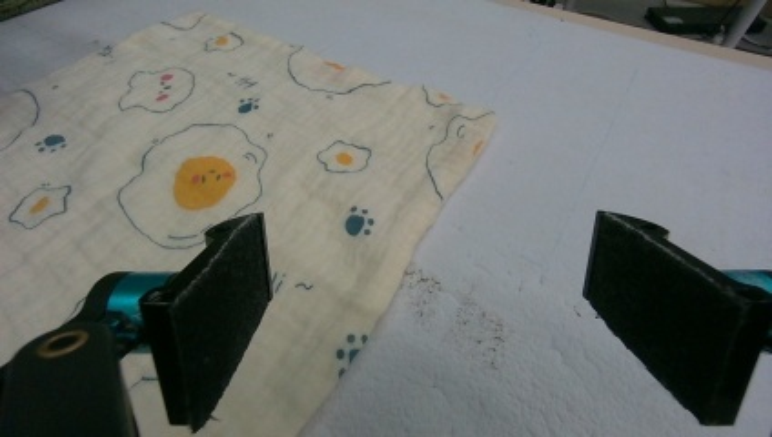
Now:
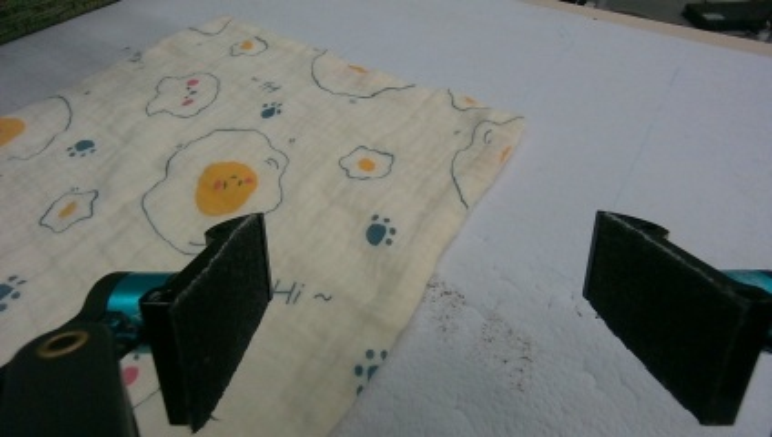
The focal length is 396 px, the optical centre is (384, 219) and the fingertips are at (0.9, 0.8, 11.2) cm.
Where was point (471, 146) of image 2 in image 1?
[445, 140]
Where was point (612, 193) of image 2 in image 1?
[577, 185]
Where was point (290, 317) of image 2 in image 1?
[272, 306]
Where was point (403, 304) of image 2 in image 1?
[381, 291]
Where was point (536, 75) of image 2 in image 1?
[506, 73]
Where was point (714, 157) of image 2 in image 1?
[670, 151]
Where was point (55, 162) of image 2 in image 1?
[24, 158]
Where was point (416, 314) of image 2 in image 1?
[394, 300]
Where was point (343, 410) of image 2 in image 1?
[325, 392]
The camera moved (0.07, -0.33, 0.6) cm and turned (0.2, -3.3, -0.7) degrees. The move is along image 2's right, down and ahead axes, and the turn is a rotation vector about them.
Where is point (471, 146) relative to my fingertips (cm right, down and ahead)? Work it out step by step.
Same point in image 1: (445, 140)
Lens distortion: small
With the camera's turn undone = (445, 140) rotated by (-0.2, 3.3, 0.7) degrees = (470, 141)
Disparity in y = 141 − 146 = -5 px, too small to triangulate
Depth by eye ≈ 22.0 cm
Right of the camera = (x − centre x) × depth ÷ focal length = (471 − 384) × 22.0 ÷ 396 = 4.8 cm
Down from the camera = (y − centre y) × depth ÷ focal length = (146 − 219) × 22.0 ÷ 396 = -4.1 cm
From the fingertips = (right, down, depth) − fingertips = (4.8, -4.1, 22.0) − (0.9, 0.8, 11.2) = (3.9, -4.9, 10.8) cm
Between the fingers? no
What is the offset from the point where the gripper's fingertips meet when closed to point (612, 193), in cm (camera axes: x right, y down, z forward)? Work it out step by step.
Same point in image 1: (577, 185)
Lens distortion: small
With the camera's turn undone = (577, 185) rotated by (-0.2, 3.3, 0.7) degrees = (606, 188)
Disparity in x = 606 − 612 = -6 px, too small to triangulate
Depth by eye ≈ 19.3 cm
Right of the camera = (x − centre x) × depth ÷ focal length = (612 − 384) × 19.3 ÷ 396 = 11.1 cm
Down from the camera = (y − centre y) × depth ÷ focal length = (193 − 219) × 19.3 ÷ 396 = -1.3 cm
From the fingertips = (right, down, depth) − fingertips = (11.1, -1.3, 19.3) − (0.9, 0.8, 11.2) = (10.2, -2.1, 8.1) cm
Between the fingers? no
